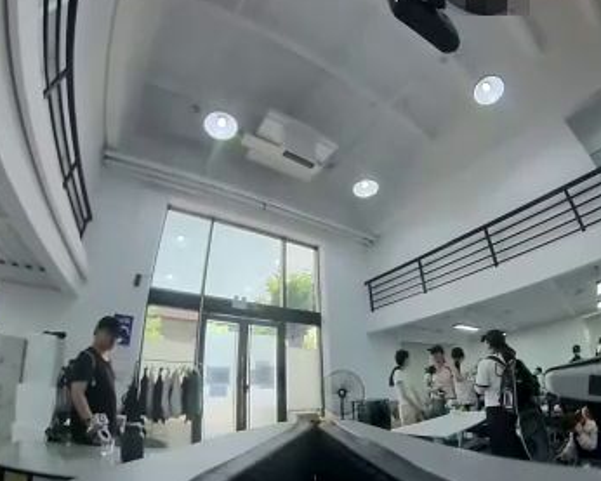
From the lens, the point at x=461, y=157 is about 5.01 metres away.
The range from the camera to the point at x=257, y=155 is 4.77 metres.
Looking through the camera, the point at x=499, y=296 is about 3.58 metres away.
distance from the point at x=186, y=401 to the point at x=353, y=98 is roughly 5.75 metres
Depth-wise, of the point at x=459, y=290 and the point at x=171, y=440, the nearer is the point at x=171, y=440.
